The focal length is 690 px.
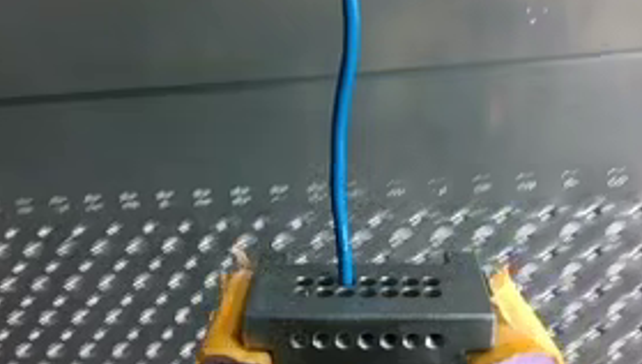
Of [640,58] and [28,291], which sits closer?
[640,58]

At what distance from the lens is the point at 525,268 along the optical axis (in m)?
0.327

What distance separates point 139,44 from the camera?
343mm

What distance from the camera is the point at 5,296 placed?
394 millimetres

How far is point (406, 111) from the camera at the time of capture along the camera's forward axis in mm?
322

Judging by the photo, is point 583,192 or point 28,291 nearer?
point 583,192

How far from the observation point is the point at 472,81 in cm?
31.2

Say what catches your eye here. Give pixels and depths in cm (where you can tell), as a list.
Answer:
- grey connector (369, 312): 11.2 cm
- blue cable (346, 114)

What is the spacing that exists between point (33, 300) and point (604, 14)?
0.327m

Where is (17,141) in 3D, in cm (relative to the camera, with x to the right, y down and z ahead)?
(-15.7, -2.1, 37.0)

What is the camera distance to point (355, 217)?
0.339 meters

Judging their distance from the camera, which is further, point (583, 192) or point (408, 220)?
point (408, 220)

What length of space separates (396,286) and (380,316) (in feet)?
0.033

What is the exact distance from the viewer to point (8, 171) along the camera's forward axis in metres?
0.375

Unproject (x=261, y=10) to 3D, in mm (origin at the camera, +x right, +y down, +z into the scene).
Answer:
(-28, -79, 326)

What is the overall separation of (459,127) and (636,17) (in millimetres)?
87

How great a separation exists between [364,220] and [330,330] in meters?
0.227

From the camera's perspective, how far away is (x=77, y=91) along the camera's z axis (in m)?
0.356
